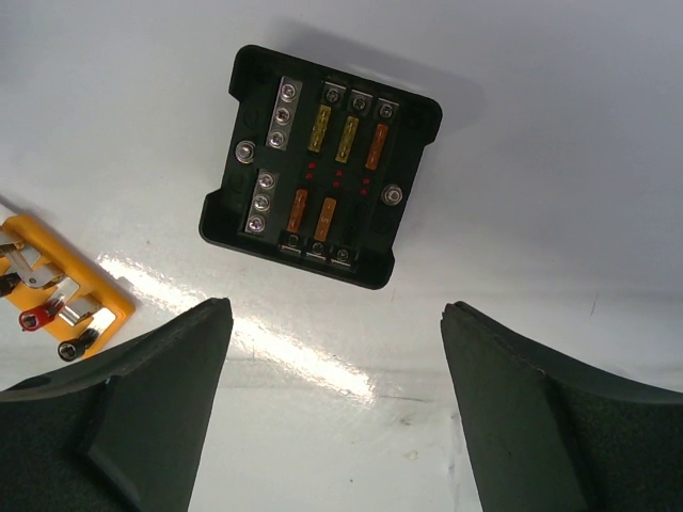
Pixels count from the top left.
<question>How far forward is the orange strip, measured from the fingertips along where the gripper points? Roughly is fine. Write numbers in words.</question>
<answer>four centimetres</answer>
<question>In this wrist-cam shot, is the orange strip on the left or the right side of the fingers?</question>
<answer>left</answer>
<question>What's the approach distance from the fingertips to the fuse box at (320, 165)? Roughly is fine. Write numbers in words.</question>
<answer>seven centimetres</answer>
